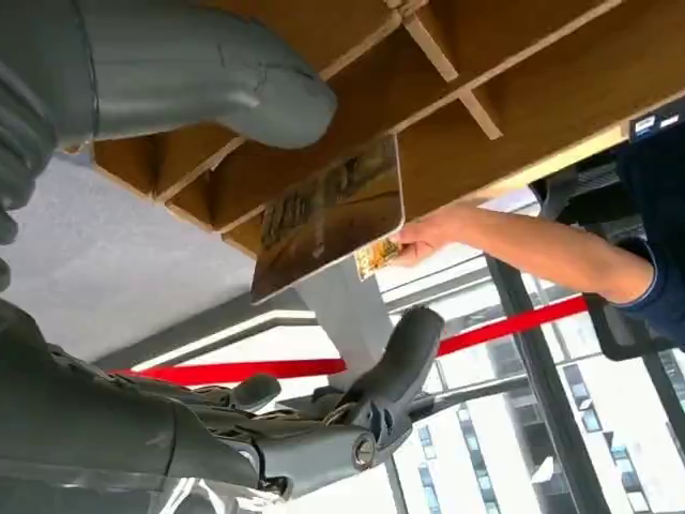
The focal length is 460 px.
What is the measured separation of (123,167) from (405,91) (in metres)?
0.099

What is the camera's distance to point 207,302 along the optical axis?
3.440m

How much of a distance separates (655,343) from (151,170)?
43.34 inches

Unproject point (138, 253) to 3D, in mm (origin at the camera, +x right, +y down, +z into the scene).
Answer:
(-1042, -19, 2325)

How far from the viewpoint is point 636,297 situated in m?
0.654

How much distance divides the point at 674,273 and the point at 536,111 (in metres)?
0.658

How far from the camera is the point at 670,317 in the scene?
2.217ft

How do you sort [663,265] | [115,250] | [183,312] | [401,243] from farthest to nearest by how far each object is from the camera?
1. [183,312]
2. [115,250]
3. [663,265]
4. [401,243]

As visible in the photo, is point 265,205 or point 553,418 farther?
point 553,418

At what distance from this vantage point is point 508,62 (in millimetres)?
123

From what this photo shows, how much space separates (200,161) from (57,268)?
2503 mm

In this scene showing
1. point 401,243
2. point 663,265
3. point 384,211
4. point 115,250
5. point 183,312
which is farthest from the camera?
point 183,312

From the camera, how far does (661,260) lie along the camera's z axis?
0.656m

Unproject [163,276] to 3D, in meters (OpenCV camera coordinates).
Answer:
(-1.077, 0.119, 2.739)

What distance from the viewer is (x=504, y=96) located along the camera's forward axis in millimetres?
150

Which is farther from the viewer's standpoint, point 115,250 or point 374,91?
point 115,250

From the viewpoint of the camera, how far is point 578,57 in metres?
0.139

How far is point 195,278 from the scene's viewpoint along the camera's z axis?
114.13 inches

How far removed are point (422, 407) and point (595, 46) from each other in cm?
119.3

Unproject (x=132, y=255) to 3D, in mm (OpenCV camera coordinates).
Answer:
(-1076, -8, 2325)

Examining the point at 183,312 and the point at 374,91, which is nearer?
the point at 374,91

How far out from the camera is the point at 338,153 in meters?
0.153

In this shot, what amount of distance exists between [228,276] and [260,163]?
2899 millimetres
